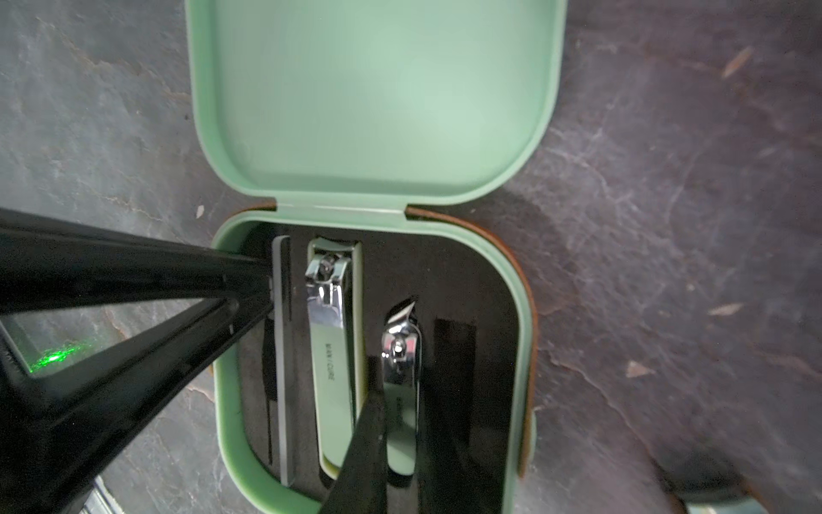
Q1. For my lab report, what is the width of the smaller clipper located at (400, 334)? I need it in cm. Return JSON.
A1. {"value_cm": 1.1}

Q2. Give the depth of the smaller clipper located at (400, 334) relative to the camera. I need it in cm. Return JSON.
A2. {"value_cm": 8.7}

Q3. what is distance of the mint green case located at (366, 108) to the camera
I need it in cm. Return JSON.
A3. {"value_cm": 8.4}

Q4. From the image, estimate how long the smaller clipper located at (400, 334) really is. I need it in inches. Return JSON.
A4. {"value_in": 2.2}

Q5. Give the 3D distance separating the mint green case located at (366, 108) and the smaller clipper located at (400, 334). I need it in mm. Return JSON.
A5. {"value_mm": 63}

